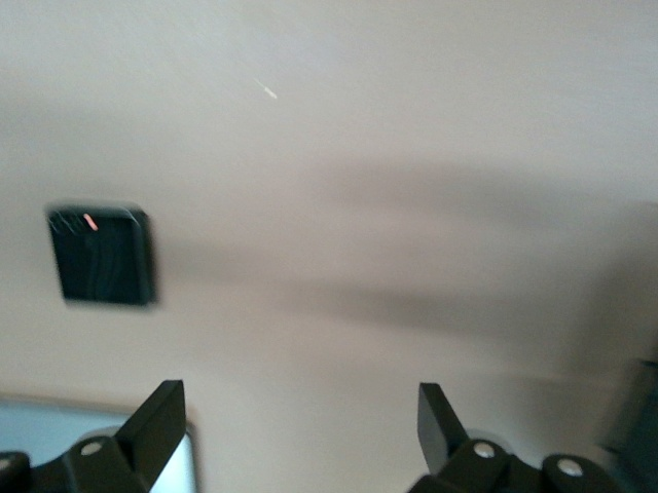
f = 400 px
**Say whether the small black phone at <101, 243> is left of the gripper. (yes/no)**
Yes

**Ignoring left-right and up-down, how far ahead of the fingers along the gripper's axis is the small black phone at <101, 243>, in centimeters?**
15.5 centimeters

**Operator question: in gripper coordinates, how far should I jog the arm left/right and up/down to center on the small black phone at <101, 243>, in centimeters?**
Left by 16.9 centimeters and up by 4.6 centimeters

